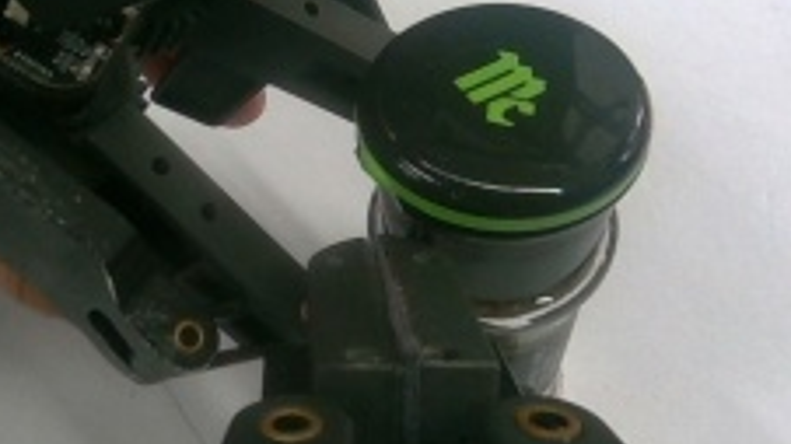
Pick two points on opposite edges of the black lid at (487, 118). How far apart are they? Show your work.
Real size ≈ 3.9 cm
Edges: (358, 118), (649, 118)
Apparent size = 649 - 358 = 291 px
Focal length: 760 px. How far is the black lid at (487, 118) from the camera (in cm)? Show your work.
Distance from the camera = focal length × real size / apparent size = 760 × 3.9 / 291 = 10.2 cm
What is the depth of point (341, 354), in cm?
7.9
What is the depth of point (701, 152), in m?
0.22
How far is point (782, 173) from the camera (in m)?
0.22
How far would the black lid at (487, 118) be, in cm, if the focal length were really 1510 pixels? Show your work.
Distance from the camera = focal length × real size / apparent size = 1510 × 3.9 / 291 = 20.2 cm
